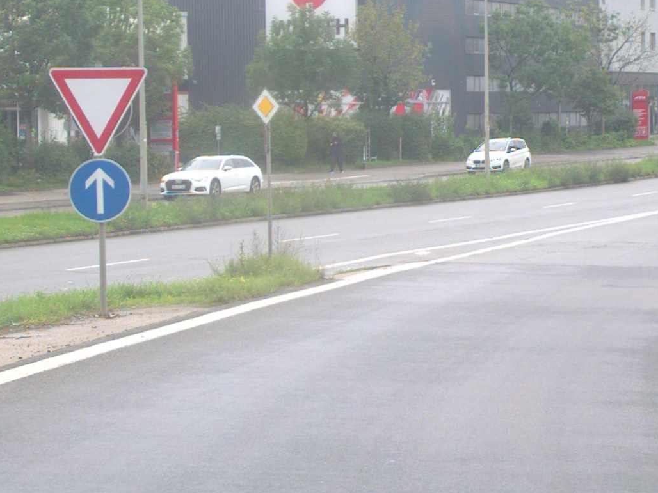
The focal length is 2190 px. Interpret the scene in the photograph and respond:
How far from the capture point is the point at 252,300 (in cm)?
2846

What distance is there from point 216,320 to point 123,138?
109 inches

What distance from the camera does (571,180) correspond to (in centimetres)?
7442

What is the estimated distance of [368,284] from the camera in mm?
32796

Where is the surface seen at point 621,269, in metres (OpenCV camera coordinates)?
(4.90, 0.39, 36.64)

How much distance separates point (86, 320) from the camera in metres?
25.7

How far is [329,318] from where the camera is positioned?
2539 centimetres

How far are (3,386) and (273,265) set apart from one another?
16437 millimetres

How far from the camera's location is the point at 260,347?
70.3 ft

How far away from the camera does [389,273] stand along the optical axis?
3504 cm

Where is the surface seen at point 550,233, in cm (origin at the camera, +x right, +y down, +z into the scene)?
(487, -27, 4799)

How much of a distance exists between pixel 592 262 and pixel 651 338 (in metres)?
15.0

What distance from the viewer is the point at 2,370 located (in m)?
18.8

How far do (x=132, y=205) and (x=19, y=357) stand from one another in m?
6.20

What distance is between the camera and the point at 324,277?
33138 mm

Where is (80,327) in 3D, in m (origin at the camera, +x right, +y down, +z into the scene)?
(-2.74, 0.89, 24.26)
